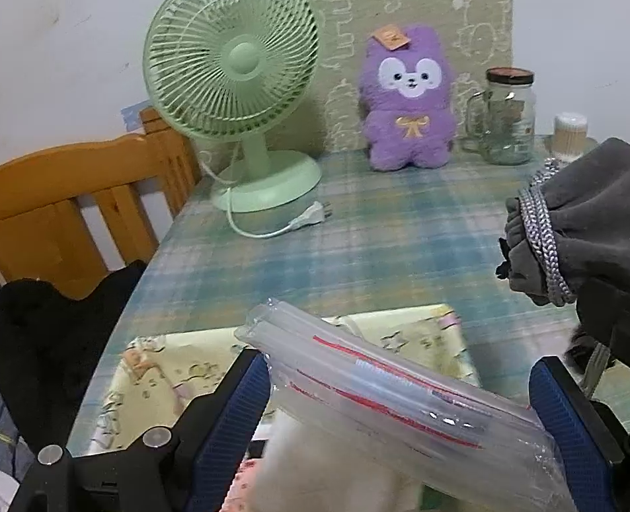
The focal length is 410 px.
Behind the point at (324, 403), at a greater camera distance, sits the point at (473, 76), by 481 mm.
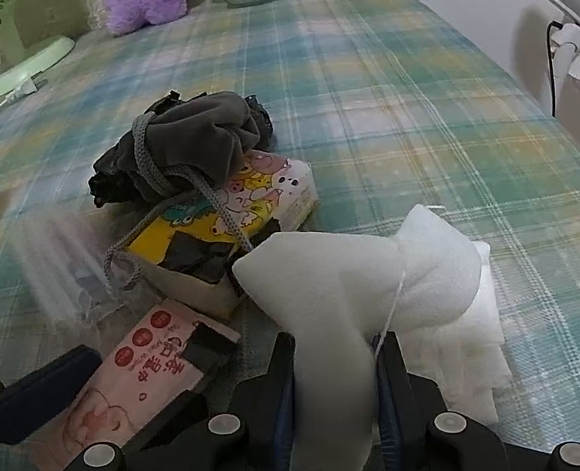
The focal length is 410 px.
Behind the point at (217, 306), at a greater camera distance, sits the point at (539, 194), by 27 mm.
